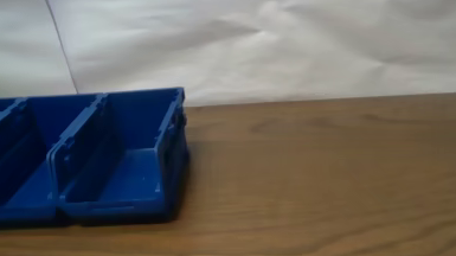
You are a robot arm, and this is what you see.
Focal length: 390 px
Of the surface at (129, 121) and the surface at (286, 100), the surface at (286, 100) is lower.
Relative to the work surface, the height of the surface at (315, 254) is 0.0 cm.
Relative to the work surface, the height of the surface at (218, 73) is 5.4 cm.
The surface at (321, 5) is 14.6 cm above the work surface.
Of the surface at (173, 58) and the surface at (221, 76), the surface at (173, 58) is higher.
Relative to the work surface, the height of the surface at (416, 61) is 5.4 cm.
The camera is 24.8 cm above the work surface.
